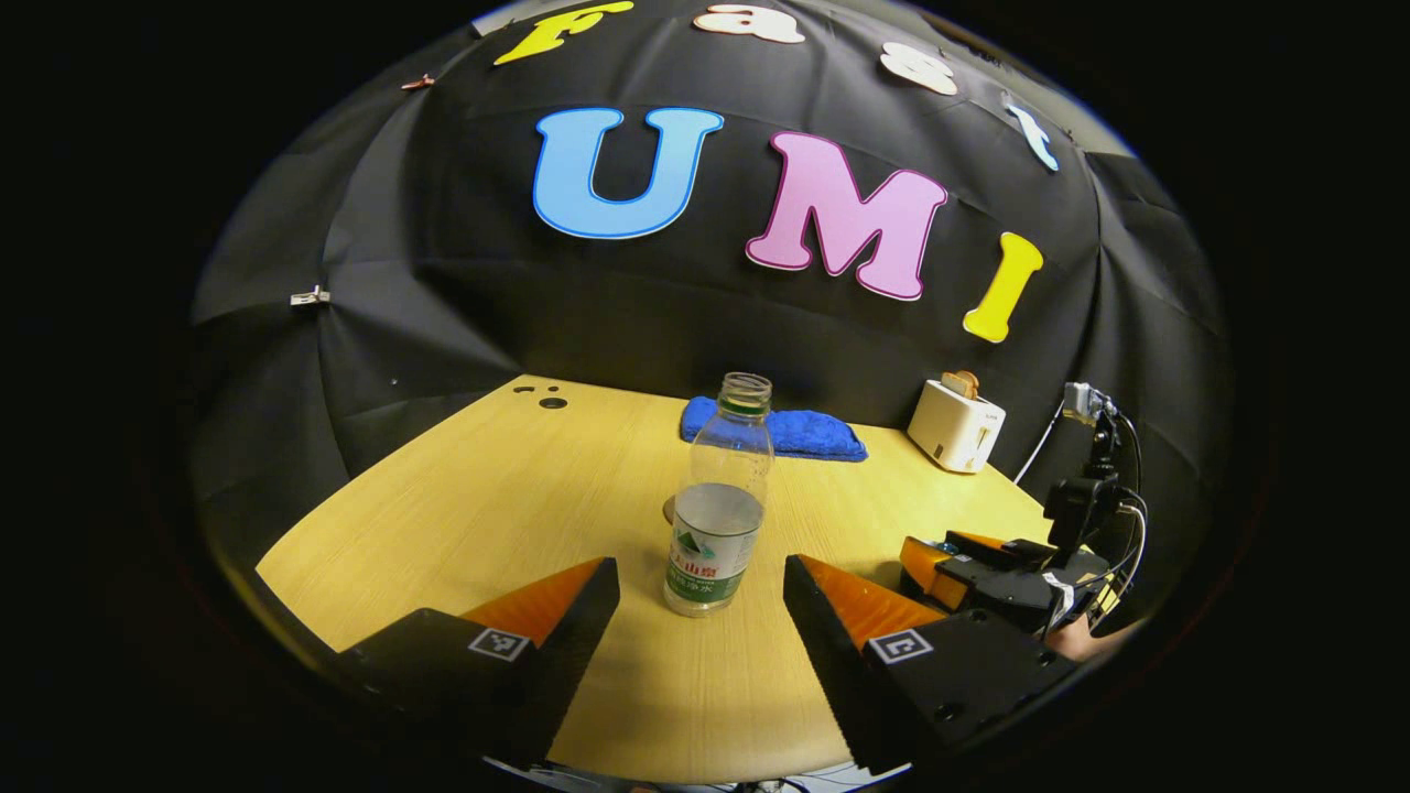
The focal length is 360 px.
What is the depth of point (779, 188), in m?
0.48
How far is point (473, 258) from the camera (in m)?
0.51
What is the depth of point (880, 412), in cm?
73.8
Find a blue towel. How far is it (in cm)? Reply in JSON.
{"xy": [810, 436], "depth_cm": 59.9}
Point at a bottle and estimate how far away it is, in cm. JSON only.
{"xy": [717, 524], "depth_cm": 19.9}
